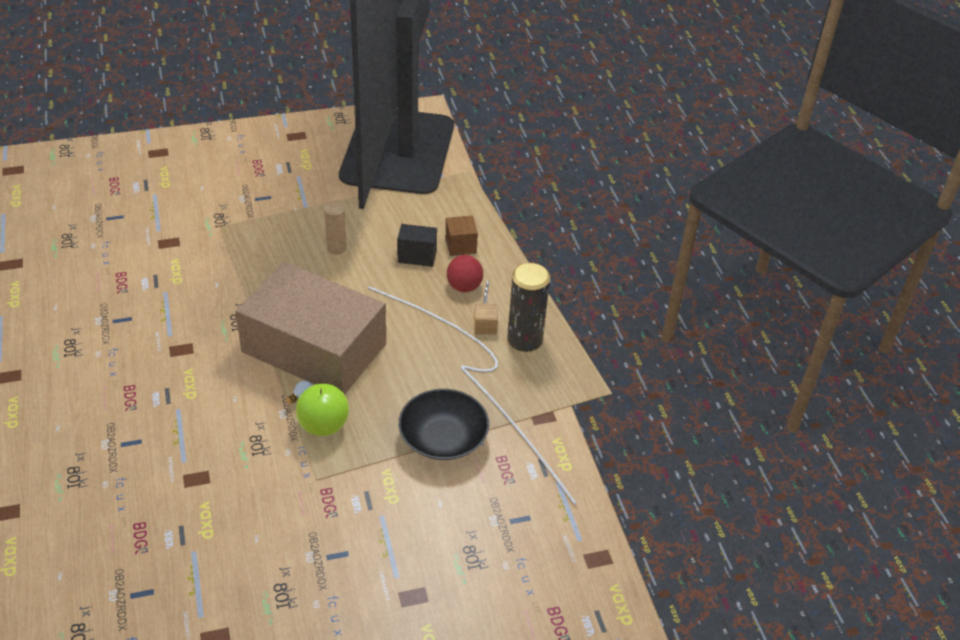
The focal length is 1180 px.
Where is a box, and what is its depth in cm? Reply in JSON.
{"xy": [312, 327], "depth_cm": 161.3}
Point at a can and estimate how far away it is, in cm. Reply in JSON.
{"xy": [528, 307], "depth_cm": 164.2}
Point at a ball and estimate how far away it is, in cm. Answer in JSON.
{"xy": [465, 273], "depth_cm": 175.5}
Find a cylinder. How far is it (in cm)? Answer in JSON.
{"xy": [335, 228], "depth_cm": 180.5}
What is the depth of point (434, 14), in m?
3.923
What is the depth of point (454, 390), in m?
1.616
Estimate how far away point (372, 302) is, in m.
1.652
